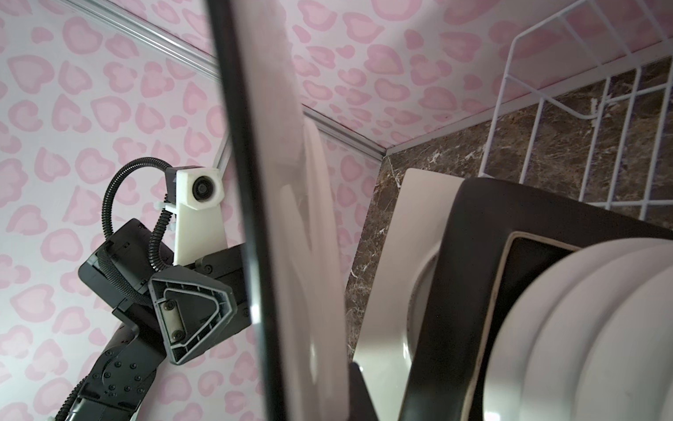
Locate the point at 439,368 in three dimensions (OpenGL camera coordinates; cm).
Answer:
(6.7, -9.6, -19.7)

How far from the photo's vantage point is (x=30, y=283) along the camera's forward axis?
0.565 metres

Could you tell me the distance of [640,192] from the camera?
30.8cm

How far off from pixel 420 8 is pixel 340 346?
1.476 feet

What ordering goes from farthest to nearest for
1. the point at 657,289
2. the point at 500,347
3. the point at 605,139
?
the point at 605,139
the point at 500,347
the point at 657,289

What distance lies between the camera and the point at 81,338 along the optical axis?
597 millimetres

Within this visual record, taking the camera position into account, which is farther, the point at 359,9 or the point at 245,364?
the point at 245,364

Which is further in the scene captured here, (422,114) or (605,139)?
(422,114)

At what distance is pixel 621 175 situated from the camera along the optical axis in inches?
12.83

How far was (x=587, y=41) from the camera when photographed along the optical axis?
1.234ft

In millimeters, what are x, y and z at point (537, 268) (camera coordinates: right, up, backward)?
(126, -34, -196)

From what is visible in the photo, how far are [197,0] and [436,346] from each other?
0.635 metres

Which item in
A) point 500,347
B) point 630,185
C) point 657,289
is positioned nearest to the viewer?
point 657,289

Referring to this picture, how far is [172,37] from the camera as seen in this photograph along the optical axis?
643mm

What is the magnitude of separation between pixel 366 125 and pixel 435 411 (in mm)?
652

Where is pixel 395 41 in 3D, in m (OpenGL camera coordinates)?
(0.091, 0.250, -0.476)

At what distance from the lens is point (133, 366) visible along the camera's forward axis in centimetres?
28.6

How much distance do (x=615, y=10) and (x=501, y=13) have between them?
0.107 metres

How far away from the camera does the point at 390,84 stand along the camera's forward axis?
0.579 meters

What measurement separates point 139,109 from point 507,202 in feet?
2.426

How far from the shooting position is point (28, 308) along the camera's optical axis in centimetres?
56.3

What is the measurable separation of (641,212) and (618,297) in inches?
6.94

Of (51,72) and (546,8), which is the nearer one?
(546,8)
